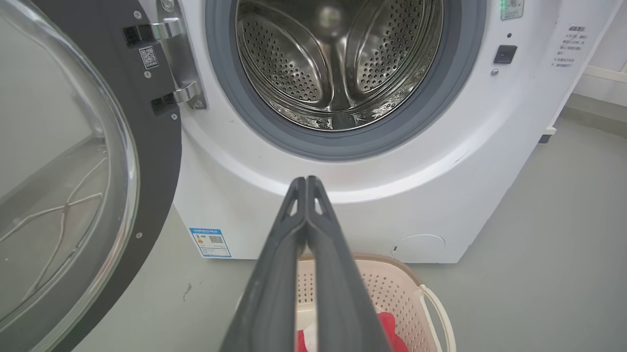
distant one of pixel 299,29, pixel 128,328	pixel 299,29
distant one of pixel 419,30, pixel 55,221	pixel 419,30
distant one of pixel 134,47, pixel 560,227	pixel 560,227
